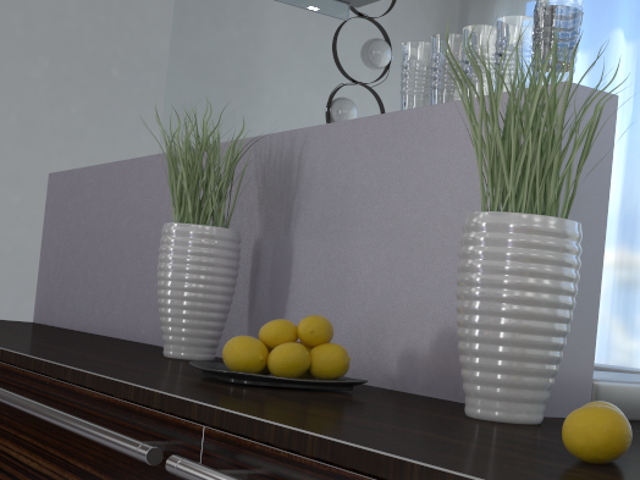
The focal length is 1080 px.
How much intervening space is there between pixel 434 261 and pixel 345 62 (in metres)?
4.79

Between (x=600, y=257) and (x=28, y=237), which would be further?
(x=28, y=237)

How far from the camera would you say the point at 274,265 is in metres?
2.05

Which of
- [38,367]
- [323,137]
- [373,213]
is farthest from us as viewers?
[323,137]

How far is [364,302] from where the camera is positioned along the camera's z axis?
5.83 ft

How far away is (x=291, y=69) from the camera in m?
6.12

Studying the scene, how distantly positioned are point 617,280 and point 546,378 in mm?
4094

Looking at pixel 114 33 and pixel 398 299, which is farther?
pixel 114 33

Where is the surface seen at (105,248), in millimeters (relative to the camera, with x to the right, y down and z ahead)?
(-547, 24, 2830)

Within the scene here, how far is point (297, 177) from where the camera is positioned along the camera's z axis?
2.02m

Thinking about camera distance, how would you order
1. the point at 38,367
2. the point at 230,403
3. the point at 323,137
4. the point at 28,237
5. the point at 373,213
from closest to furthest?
the point at 230,403, the point at 38,367, the point at 373,213, the point at 323,137, the point at 28,237

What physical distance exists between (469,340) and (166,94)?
465 cm

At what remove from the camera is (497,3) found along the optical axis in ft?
20.8

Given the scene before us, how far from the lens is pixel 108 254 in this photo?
2810mm

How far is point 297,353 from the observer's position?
4.91 feet

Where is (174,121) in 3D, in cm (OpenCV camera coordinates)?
(-76, -61, 575)

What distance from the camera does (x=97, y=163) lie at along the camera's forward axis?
4.64 metres

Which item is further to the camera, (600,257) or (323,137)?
(323,137)

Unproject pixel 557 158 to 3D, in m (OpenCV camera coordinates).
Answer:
(0.28, -0.10, 1.26)

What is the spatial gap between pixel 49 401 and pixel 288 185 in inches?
25.7

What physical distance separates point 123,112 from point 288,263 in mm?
2863

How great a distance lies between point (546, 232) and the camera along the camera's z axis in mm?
1242

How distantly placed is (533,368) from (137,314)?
4.97 feet
